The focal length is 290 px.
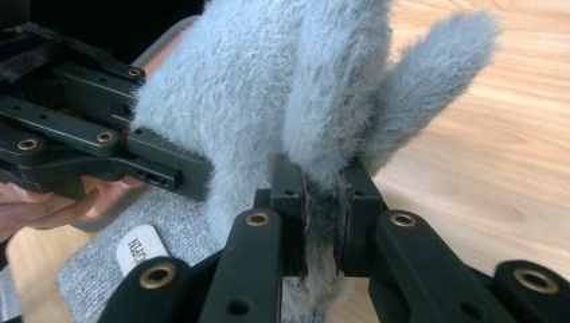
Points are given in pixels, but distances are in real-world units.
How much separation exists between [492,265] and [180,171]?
0.680 feet

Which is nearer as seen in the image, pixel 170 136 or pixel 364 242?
pixel 364 242

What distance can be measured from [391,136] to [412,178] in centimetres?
17.6

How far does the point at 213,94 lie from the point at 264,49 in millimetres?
31

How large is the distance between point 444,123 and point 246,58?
9.25 inches

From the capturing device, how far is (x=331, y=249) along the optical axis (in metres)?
0.092

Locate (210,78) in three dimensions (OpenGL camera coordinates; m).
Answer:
(-0.027, 0.031, -0.108)

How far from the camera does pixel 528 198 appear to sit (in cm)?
20.8

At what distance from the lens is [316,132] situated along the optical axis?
83 mm

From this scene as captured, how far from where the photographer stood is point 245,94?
0.105 meters

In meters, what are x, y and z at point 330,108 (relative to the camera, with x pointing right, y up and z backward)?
(0.012, 0.014, -0.080)

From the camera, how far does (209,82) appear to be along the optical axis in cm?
10.8

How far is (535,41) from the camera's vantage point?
10.85 inches

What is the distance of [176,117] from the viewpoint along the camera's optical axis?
116 millimetres

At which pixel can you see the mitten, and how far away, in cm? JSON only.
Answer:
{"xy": [269, 86], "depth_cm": 8.8}

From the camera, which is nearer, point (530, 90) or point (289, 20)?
point (289, 20)

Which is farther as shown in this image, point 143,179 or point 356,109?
point 143,179

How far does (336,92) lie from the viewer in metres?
0.079
